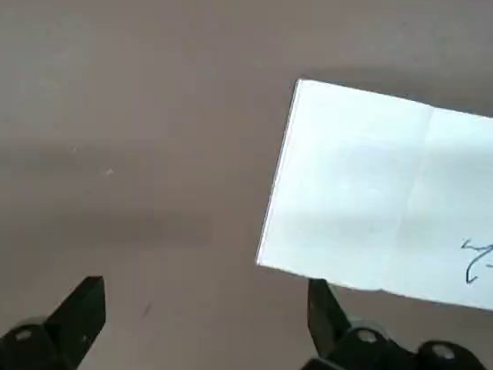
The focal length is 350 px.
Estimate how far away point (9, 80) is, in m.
0.37
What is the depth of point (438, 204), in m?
0.38
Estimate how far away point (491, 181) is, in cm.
37.0
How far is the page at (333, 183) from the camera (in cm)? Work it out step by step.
Physical size ~ 14.4 cm
Endpoints: (277, 170), (406, 200)
Size in the image = sqrt((406 - 277)**2 + (200 - 170)**2) = 132 px
Depth = focal length * physical size / size in the image = 350 * 14.4 / 132 = 38.2 cm
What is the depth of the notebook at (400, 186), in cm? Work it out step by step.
Physical size ~ 21.1 cm
Endpoints: (379, 289), (418, 102)
Size in the image = sqrt((418 - 379)**2 + (289 - 102)**2) = 191 px
Depth = focal length * physical size / size in the image = 350 * 21.1 / 191 = 38.7 cm
